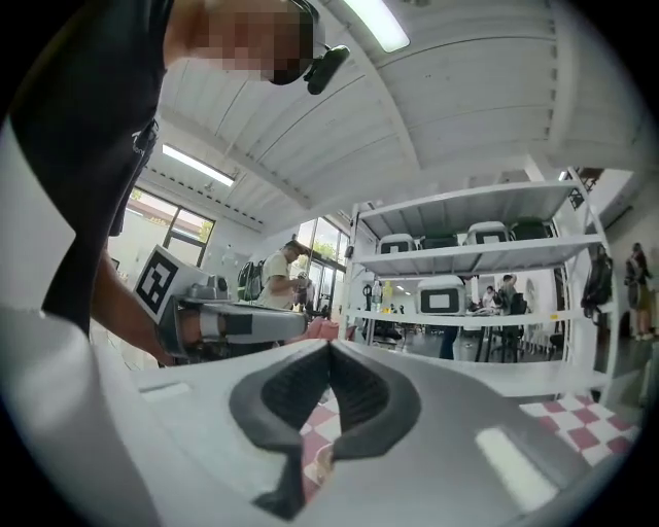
The z-distance from the camera to the point at (x=217, y=194) is 3.20 m.
The point at (x=399, y=186) sits deeper in the scene than the point at (x=344, y=126), by 0.49 m.
The camera is separated from the point at (x=356, y=126) by 1.60 m.
Between the point at (x=399, y=186) and the point at (x=308, y=153), the distance is 1.47 m.
From the point at (x=217, y=194) to the point at (x=414, y=161) it is 4.21 m.
The distance of the point at (x=344, y=126) from the point at (x=356, y=126) is about 0.16 m.
The distance from the camera to the point at (x=308, y=153) is 2.11 m.
